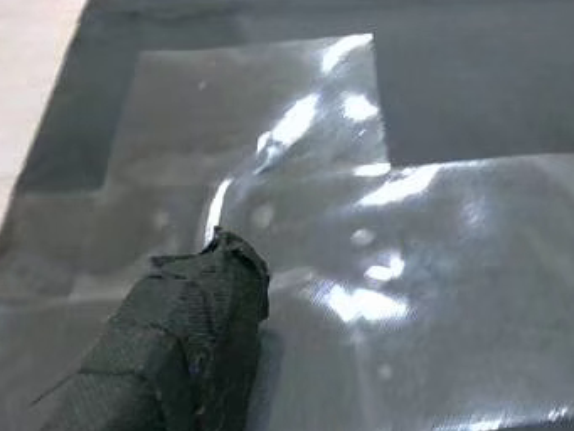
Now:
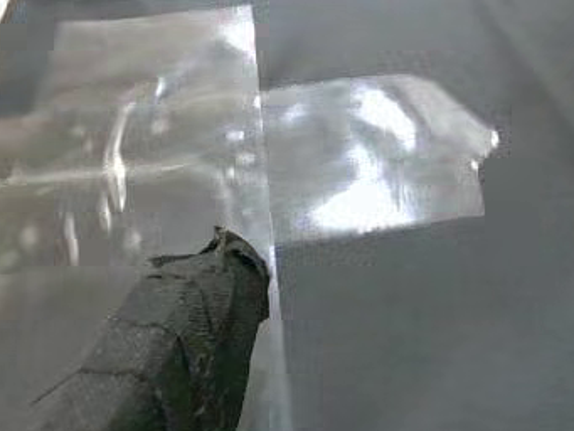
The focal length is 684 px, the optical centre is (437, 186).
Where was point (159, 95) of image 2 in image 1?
[261, 166]
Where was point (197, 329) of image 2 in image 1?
on the gripper
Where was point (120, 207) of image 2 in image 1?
hidden
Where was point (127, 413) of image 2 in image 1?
on the gripper
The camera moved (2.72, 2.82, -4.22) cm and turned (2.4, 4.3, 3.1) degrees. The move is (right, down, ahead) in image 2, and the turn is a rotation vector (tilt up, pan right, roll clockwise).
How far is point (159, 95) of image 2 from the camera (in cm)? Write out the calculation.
Match in image 1: (261, 166)
Lens distortion: small
Without the rotation = (261, 166) rotated by (-2.4, -4.3, -3.1) degrees = (205, 206)
Disparity in y = 206 - 95 = 111 px
Pixels from centre = 206 - 186 = 20 px
Depth = (focal length * move down - pixels from centre * move ahead) / disparity = (684 * 2.82 - 20 * (-4.22)) / 111 = (1928.88 - (-84.4)) / 111 = 2013.28 / 111 = 18.1 cm
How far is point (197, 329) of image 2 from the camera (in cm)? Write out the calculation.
Match in image 1: it moves with the camera, so can't triangulate
Estimated depth: about 7.7 cm
